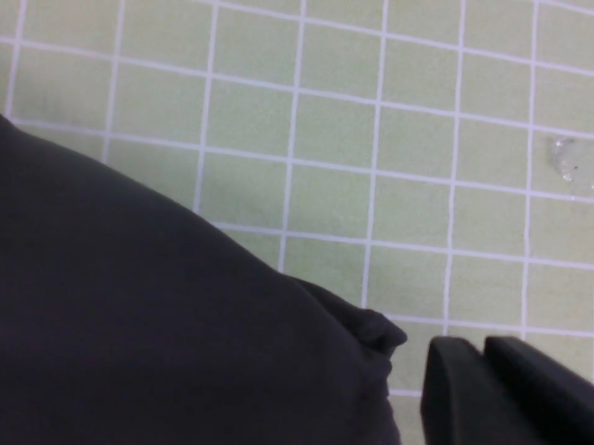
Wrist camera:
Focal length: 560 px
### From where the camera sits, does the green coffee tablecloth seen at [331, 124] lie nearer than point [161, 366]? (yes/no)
no

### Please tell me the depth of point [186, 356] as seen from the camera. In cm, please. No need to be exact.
25 cm

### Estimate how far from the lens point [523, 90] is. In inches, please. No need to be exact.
13 in

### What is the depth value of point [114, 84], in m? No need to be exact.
0.28 m

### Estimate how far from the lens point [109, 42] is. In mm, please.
279 mm

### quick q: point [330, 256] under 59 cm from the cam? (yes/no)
yes

